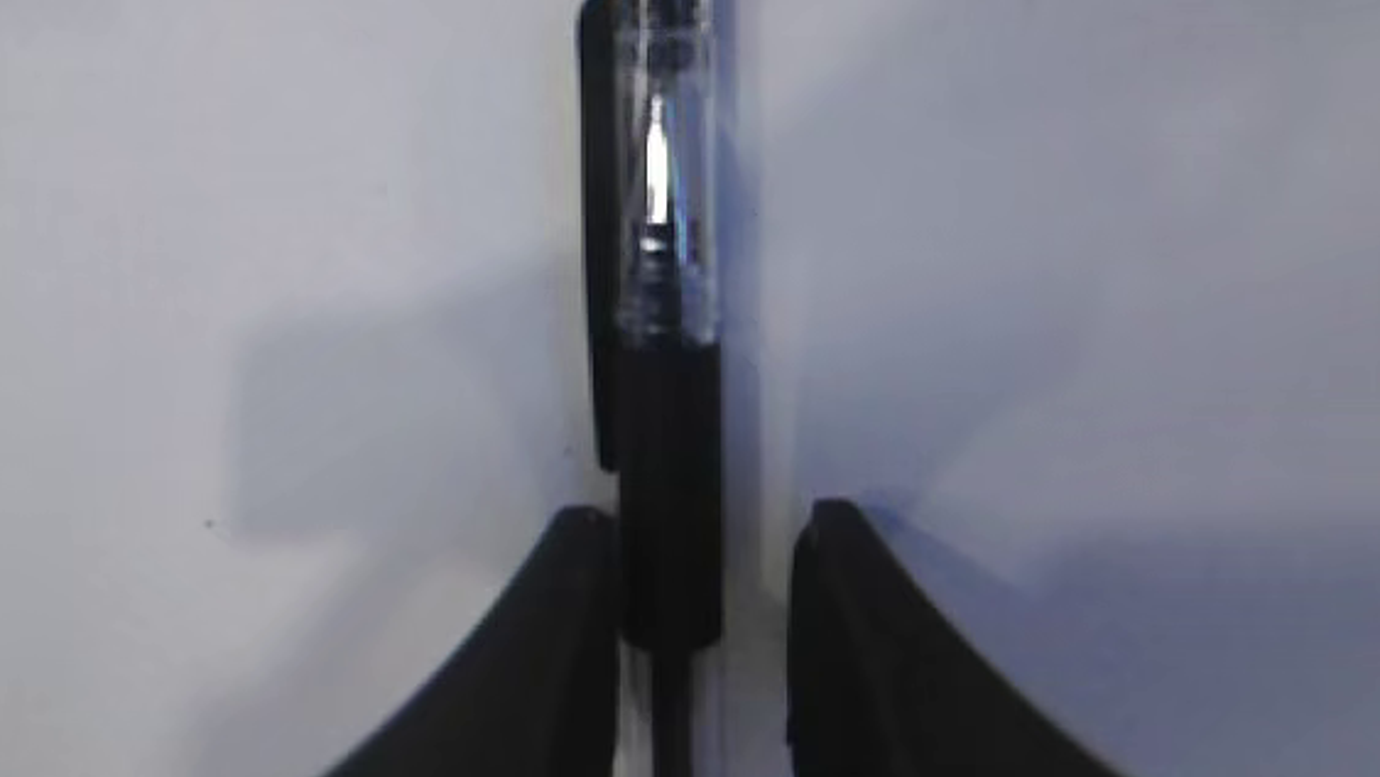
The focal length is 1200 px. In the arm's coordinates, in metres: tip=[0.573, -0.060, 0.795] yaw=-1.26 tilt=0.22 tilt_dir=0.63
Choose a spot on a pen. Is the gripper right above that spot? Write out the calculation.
Pen: pixel (663, 310)
Spot straight below the gripper: (694, 539)
Error right in the picture ≈ -0.003 m
Error up in the picture ≈ 0.024 m
Picture right, in the arm's axes = (cos(yaw), sin(yaw)) = (cos(-1.26), sin(-1.26)) = (0.306, -0.952)
Picture up, in the arm's axes = (-sin(yaw), cos(yaw)) = (0.952, 0.306)
Move = error right × picture right + error up × picture up = -0.003 × (0.306, -0.952) + 0.024 × (0.952, 0.306) = (0.022, 0.010) m
New position = tip + move = (0.573, -0.060) + (0.022, 0.010) = (0.595, -0.050) m
Distance to move = √(0.022² + 0.010²) = 0.024 m
Lined up (within 0.02 m)? 0.024 ≥ 0.02, so no
